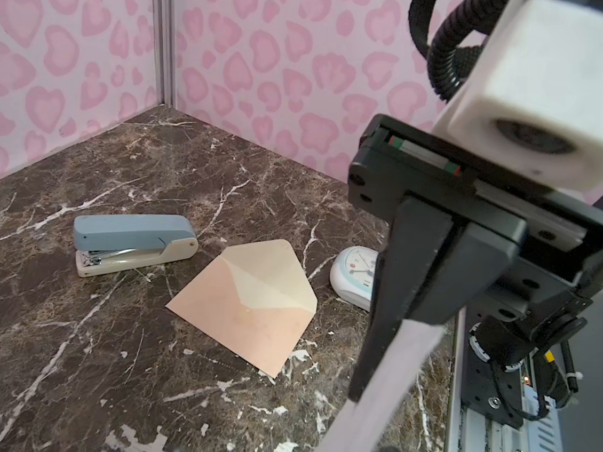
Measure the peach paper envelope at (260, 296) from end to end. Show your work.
True span ~ 16.0 cm
Edge pixels: (210, 263), (306, 327)
Apparent span = sqrt((306 - 210)**2 + (327 - 263)**2) = 115 px
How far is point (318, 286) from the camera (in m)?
0.523
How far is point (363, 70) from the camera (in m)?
0.676
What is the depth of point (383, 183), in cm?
14.9
